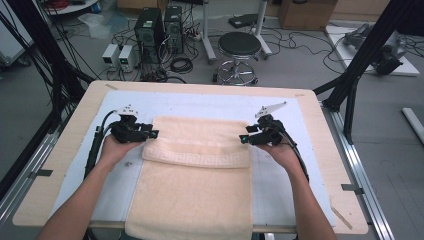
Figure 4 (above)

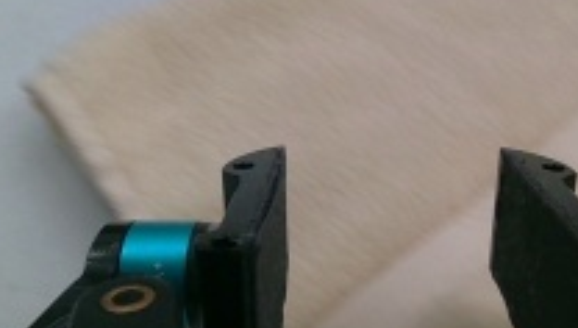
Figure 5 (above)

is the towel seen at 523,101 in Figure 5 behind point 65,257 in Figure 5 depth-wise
yes
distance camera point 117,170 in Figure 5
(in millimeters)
154
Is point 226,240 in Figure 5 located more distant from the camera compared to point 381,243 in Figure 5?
no
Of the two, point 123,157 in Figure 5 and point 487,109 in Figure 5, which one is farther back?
point 487,109 in Figure 5
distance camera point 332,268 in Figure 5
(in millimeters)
150
